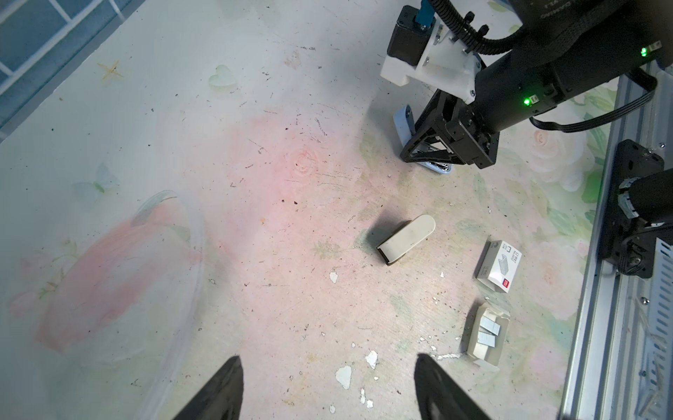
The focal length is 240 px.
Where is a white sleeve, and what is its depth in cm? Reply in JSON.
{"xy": [498, 265], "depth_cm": 28.9}
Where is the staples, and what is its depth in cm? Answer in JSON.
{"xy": [490, 327], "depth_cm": 28.2}
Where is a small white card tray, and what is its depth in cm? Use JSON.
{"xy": [482, 354], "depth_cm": 27.2}
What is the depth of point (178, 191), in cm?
27.9
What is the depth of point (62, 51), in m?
0.308
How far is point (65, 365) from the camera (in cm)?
23.0
